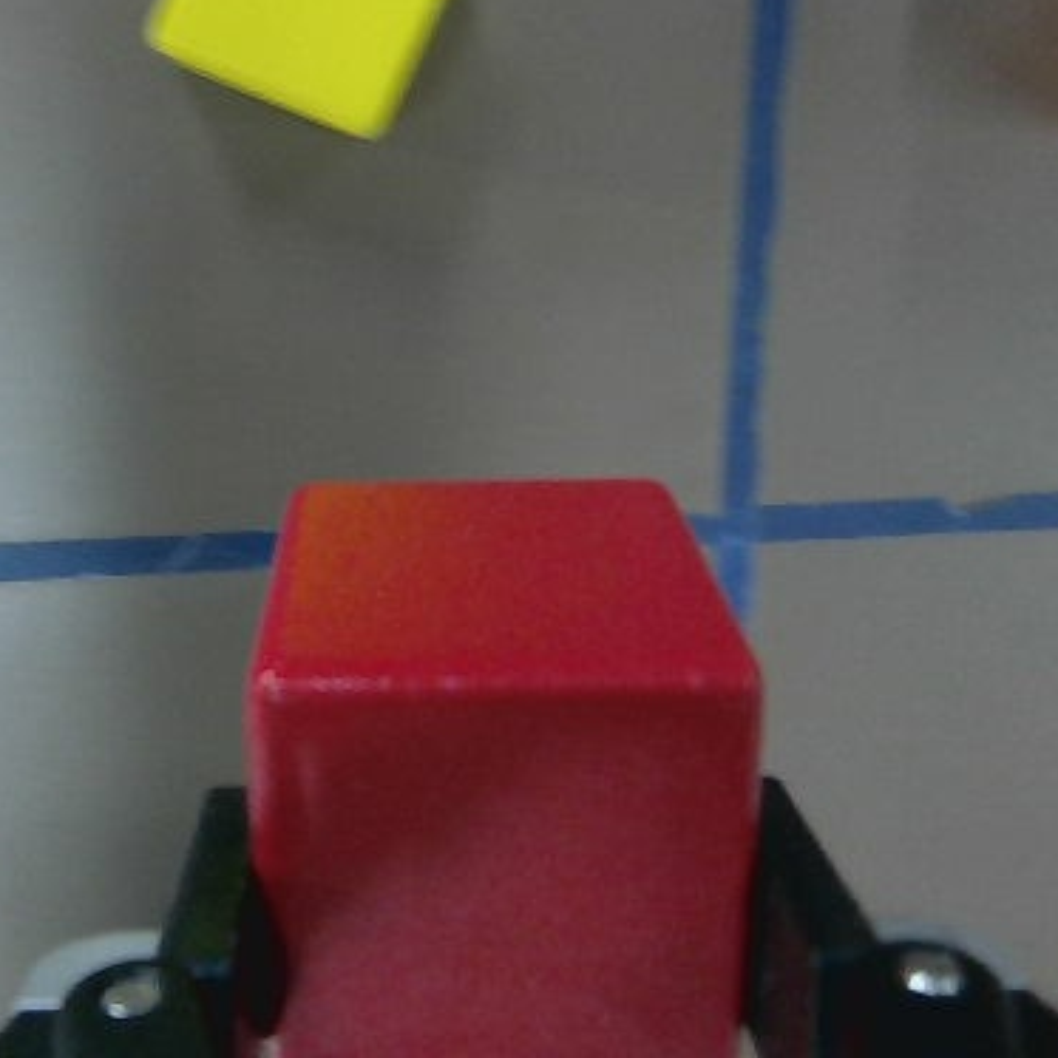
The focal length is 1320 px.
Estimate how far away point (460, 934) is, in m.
0.13
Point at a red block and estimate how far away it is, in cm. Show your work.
Location: (506, 690)
Edge pixels: (251, 770), (755, 770)
Apparent span = 755 - 251 = 504 px
True span ≈ 4.9 cm
Depth = focal length * true span / apparent span = 1320 * 4.9 / 504 = 12.8 cm
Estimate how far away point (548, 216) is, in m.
0.30
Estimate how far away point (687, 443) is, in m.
0.32
